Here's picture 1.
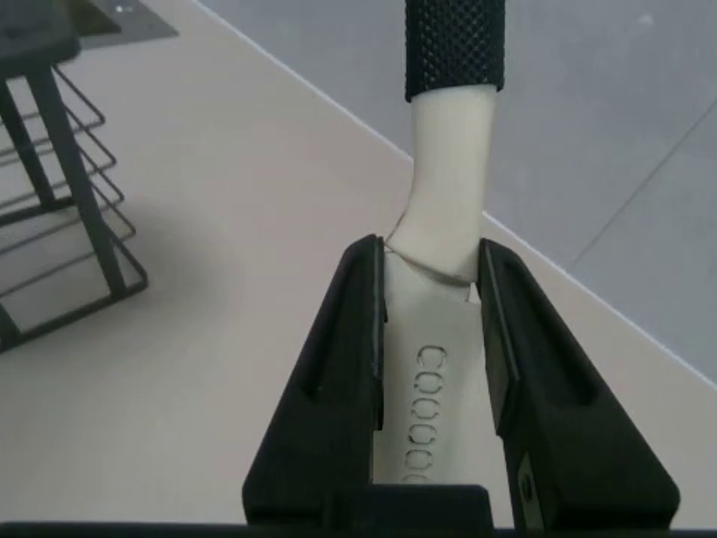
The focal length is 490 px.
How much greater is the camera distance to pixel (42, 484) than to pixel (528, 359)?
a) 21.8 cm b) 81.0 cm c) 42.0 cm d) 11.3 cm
a
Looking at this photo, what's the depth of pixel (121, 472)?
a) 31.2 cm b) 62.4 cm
a
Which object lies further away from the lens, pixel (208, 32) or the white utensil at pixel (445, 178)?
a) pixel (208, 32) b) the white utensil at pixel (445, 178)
a
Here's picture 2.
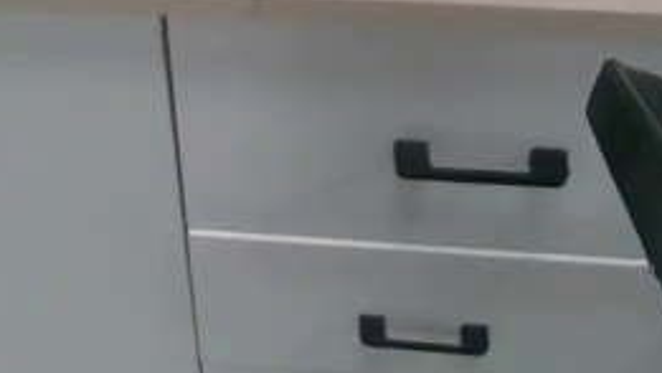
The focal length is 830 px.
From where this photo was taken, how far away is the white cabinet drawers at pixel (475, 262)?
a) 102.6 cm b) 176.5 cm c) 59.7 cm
c
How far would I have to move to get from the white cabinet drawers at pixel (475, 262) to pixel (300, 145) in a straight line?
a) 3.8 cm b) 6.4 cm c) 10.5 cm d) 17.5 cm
d
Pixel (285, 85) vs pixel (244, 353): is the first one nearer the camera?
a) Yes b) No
a
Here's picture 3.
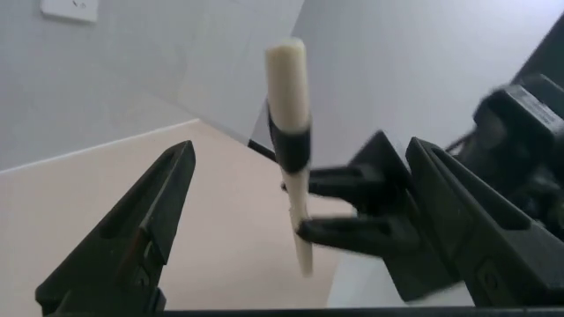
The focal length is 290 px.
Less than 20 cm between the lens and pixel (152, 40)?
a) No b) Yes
a
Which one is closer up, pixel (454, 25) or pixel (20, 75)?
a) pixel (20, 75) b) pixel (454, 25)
a
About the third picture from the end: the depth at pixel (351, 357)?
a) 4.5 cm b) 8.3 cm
b
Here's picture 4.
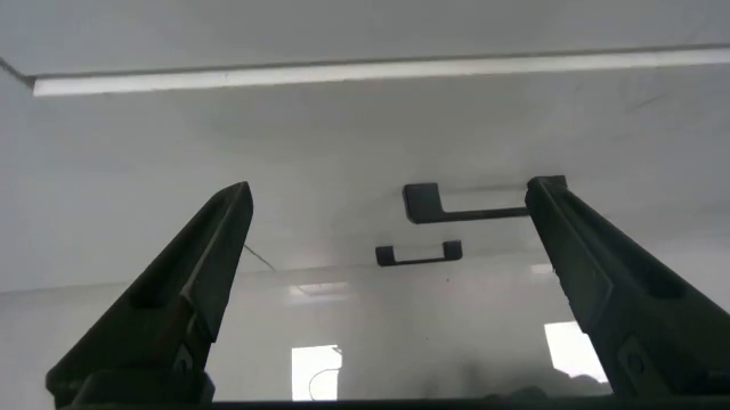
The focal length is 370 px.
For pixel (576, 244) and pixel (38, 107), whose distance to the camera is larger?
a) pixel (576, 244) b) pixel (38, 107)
b
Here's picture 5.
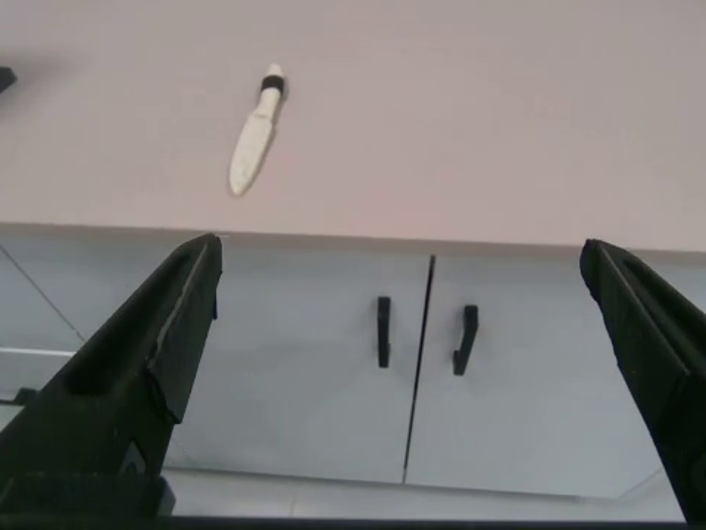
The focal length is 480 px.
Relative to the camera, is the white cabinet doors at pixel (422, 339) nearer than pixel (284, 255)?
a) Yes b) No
b
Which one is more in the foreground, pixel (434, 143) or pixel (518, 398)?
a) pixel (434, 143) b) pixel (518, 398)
a
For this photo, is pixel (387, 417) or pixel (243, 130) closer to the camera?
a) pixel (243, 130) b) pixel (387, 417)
a
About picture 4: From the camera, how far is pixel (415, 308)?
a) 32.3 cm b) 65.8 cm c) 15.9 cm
b
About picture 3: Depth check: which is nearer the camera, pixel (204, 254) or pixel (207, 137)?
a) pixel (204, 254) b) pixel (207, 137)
a
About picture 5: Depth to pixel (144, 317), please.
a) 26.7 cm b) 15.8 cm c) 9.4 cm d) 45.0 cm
c
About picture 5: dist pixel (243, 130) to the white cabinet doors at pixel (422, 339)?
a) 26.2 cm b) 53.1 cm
a
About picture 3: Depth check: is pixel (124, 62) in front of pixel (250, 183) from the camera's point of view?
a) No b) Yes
b
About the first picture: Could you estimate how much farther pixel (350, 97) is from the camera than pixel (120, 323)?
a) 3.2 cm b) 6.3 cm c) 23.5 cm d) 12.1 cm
c
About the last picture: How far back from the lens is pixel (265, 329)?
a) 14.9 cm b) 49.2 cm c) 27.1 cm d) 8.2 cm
b
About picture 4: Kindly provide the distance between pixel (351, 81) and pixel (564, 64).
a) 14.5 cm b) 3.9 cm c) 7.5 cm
c
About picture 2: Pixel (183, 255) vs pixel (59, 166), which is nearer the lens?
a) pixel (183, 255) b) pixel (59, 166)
b
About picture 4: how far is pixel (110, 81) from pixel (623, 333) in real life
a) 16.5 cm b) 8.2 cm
a
